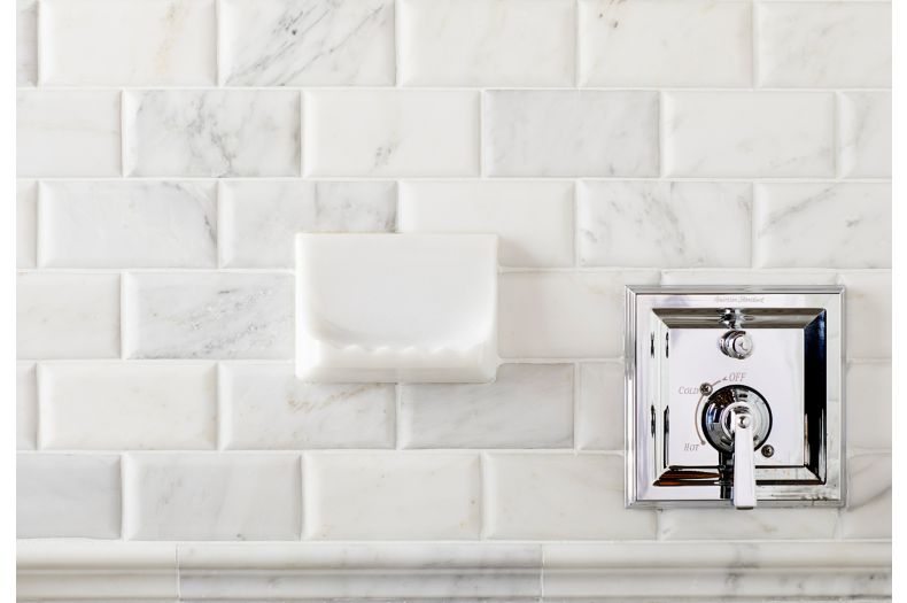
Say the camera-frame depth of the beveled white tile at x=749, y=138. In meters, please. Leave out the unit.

1.030

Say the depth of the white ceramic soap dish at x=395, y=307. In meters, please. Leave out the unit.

0.997

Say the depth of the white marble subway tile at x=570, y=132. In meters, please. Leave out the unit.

1.027

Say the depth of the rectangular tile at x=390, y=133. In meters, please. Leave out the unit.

1.024

